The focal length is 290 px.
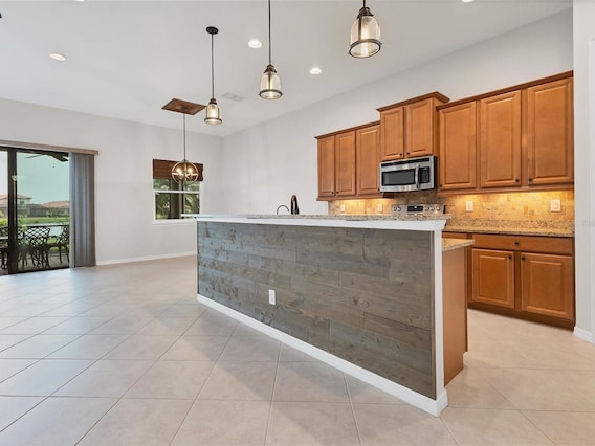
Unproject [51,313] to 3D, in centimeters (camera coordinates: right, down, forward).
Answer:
(-286, 105, 326)

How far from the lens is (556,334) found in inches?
109

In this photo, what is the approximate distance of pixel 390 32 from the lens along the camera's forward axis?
3466 mm

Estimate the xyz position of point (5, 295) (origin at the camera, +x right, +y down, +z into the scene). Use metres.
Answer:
(-4.14, 1.03, 3.94)

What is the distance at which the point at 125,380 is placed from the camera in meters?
1.95

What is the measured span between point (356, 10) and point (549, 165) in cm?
252

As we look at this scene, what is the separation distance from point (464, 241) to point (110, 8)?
155 inches

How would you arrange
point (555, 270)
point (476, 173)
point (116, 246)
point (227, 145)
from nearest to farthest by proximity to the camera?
point (555, 270), point (476, 173), point (116, 246), point (227, 145)

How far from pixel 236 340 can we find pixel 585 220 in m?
3.23

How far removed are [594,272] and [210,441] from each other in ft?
10.6

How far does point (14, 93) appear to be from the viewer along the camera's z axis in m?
4.84

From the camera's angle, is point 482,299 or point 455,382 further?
point 482,299

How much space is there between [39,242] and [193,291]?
4028mm

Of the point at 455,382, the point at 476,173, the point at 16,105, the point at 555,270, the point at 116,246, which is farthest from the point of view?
the point at 116,246

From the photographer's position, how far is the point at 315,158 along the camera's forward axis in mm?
5642

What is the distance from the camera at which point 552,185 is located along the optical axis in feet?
9.88

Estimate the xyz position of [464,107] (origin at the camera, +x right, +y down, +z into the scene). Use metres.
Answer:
(1.97, -1.37, 3.54)

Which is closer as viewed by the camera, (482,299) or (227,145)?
(482,299)

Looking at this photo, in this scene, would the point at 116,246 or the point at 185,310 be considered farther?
the point at 116,246

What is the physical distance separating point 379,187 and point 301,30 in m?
2.23

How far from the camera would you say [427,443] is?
1453 mm

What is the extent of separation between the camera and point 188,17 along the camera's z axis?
121 inches

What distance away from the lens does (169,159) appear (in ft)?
23.5
